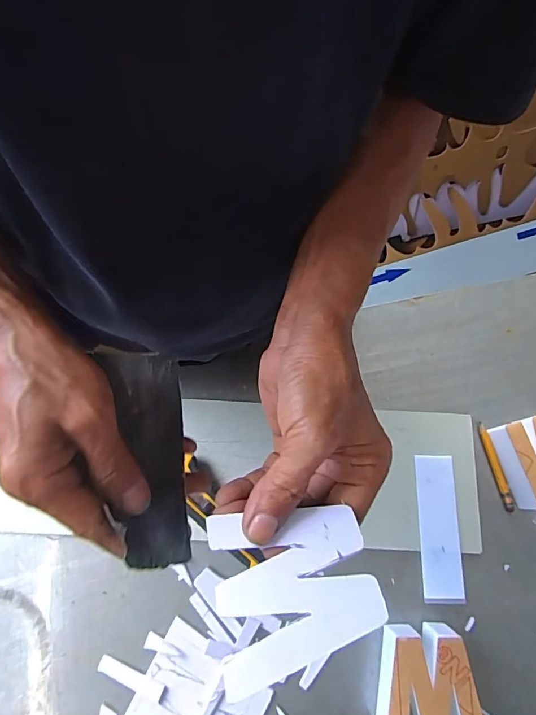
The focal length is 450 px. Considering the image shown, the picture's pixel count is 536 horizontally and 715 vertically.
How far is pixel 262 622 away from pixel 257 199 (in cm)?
37.3

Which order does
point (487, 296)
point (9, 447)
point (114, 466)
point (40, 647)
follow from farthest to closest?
point (487, 296)
point (40, 647)
point (114, 466)
point (9, 447)

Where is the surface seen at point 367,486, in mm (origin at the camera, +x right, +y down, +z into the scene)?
(57, 73, 254)

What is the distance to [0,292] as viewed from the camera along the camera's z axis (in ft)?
0.840

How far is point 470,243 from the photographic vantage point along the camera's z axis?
1.315 meters

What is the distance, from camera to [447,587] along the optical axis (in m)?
0.425

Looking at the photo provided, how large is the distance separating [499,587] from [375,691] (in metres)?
0.152

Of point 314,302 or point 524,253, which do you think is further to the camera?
point 524,253

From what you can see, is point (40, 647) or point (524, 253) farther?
point (524, 253)

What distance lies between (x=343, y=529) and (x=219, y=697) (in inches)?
10.97

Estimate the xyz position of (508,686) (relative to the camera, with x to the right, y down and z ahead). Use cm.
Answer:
(22.0, 30.0, 40.6)

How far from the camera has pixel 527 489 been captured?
17.32 inches

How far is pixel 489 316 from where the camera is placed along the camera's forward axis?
0.510 meters

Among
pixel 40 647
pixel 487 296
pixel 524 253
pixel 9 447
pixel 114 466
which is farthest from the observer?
pixel 524 253

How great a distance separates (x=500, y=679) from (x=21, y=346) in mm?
486

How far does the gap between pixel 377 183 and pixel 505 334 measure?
0.996ft

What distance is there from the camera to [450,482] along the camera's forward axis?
17.86 inches

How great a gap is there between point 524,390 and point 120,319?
0.430m

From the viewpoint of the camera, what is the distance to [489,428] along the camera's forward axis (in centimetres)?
46.6

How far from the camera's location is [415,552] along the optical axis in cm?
43.7

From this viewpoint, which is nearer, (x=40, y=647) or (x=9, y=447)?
(x=9, y=447)

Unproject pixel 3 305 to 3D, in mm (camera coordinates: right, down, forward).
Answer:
(-147, -29, 251)

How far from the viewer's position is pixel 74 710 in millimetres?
404
